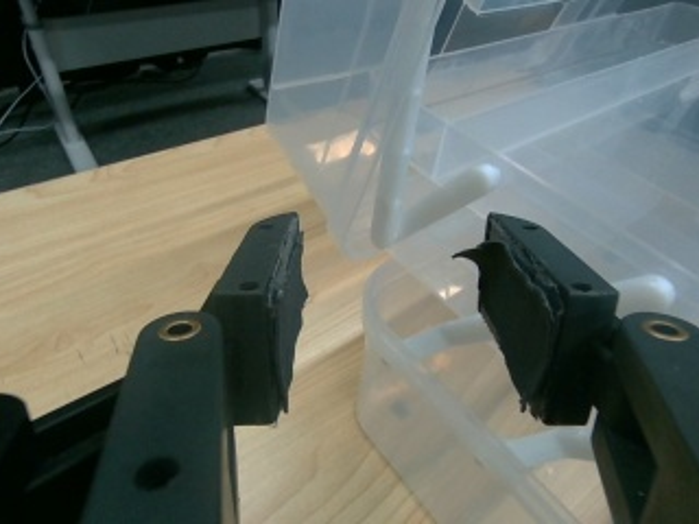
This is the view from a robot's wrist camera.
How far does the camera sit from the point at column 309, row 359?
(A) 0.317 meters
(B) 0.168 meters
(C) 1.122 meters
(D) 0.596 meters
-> (A) 0.317 meters
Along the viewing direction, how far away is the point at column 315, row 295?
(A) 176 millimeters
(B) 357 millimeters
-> (B) 357 millimeters
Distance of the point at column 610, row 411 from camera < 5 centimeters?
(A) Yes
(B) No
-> (B) No
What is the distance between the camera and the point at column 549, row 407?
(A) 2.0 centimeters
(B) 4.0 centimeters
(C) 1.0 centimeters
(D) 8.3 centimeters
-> (D) 8.3 centimeters
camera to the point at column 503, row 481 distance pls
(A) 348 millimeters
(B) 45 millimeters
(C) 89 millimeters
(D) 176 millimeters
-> (D) 176 millimeters
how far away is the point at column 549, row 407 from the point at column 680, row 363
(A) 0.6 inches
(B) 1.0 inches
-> (B) 1.0 inches
